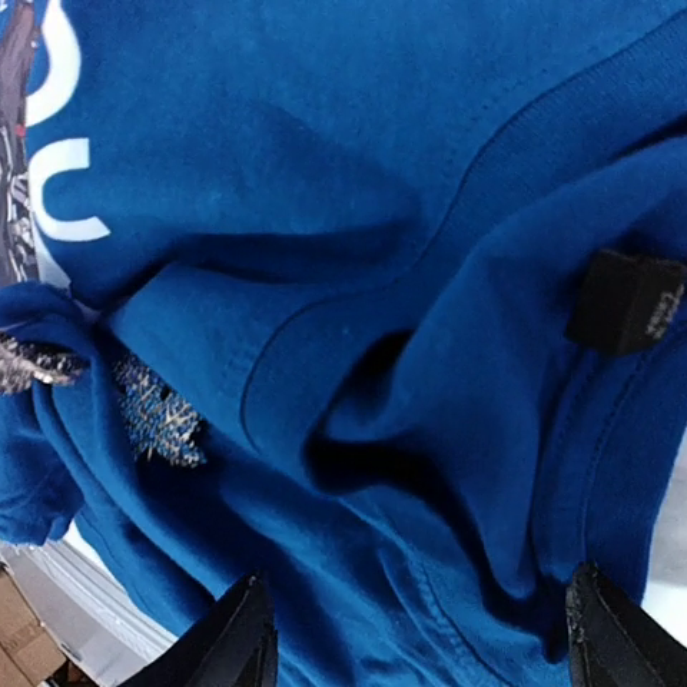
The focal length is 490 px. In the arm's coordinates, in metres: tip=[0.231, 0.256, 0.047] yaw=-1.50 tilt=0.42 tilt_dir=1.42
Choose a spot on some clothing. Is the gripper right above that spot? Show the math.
Clothing: pixel (341, 235)
Going straight down, the gripper lands at: (428, 578)
Gap right in the image ≈ -0.020 m
Gap up in the image ≈ 0.070 m
Image right, in the arm's axes = (cos(yaw), sin(yaw)) = (cos(-1.50), sin(-1.50)) = (0.071, -0.997)
Image up, in the arm's axes = (-sin(yaw), cos(yaw)) = (0.997, 0.071)
Move = gap right × image right + gap up × image up = -0.020 × (0.071, -0.997) + 0.070 × (0.997, 0.071) = (0.068, 0.025) m
Target = tip + move = (0.231, 0.256) + (0.068, 0.025) = (0.299, 0.281) m
Length of the move = √(0.068² + 0.025²) = 0.072 m
Lined up (within 0.02 m)? 0.072 ≥ 0.02, so no
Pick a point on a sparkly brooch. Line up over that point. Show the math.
Sparkly brooch: pixel (162, 421)
Going straight down, the gripper lands at: (428, 578)
Gap right in the image ≈ -0.079 m
Gap up in the image ≈ 0.021 m
Image right, in the arm's axes = (cos(yaw), sin(yaw)) = (cos(-1.50), sin(-1.50)) = (0.071, -0.997)
Image up, in the arm's axes = (-sin(yaw), cos(yaw)) = (0.997, 0.071)
Move = gap right × image right + gap up × image up = -0.079 × (0.071, -0.997) + 0.021 × (0.997, 0.071) = (0.015, 0.080) m
Target = tip + move = (0.231, 0.256) + (0.015, 0.080) = (0.246, 0.336) m
Length of the move = √(0.015² + 0.080²) = 0.081 m
Already lined up (within 0.02 m)? 0.081 ≥ 0.02, so no
